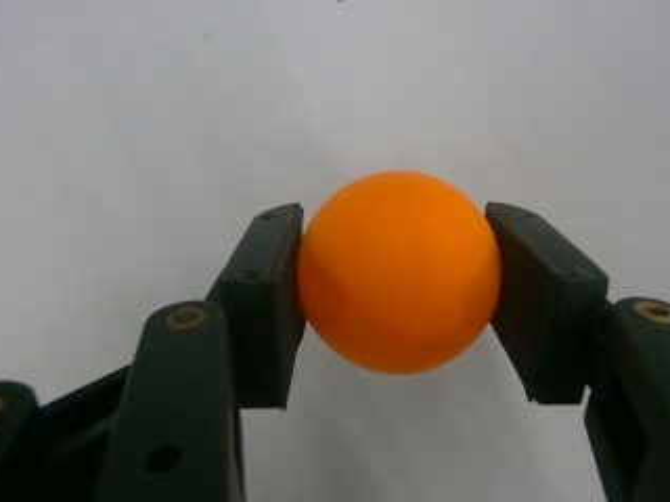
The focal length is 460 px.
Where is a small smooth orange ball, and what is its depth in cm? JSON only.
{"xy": [396, 258], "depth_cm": 8.8}
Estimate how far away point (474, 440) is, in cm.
14.3
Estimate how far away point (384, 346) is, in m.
0.091
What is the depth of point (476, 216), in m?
0.096
